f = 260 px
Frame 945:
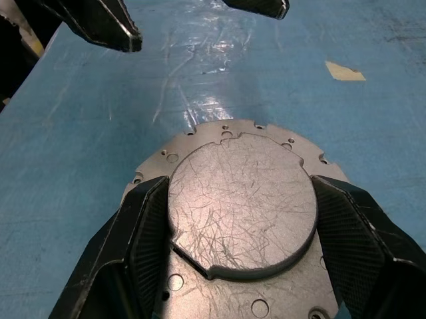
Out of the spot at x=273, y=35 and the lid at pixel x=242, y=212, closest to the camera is the lid at pixel x=242, y=212.
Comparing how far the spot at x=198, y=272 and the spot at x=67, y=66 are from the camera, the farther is the spot at x=67, y=66.
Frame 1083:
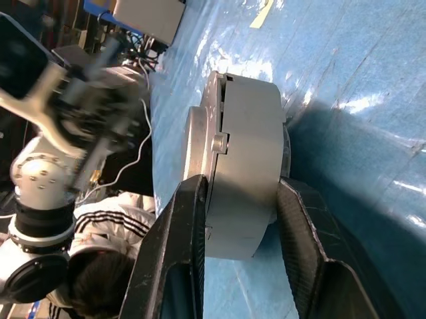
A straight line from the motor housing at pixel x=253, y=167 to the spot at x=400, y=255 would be 2.0 in long.
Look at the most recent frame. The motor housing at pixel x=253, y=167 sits 3.6 in from the camera.
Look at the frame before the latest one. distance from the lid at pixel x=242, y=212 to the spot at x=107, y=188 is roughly 3.6 in
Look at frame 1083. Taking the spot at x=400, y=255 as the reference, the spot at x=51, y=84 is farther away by 3.8 in.
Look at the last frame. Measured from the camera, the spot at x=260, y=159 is 3.6 in away.
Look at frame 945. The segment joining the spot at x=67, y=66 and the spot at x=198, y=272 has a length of 8.8 in.
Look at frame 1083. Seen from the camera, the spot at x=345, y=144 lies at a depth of 4.1 in.
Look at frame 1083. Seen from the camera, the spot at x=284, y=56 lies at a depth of 6.4 in.
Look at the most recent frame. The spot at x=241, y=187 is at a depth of 3.6 in.
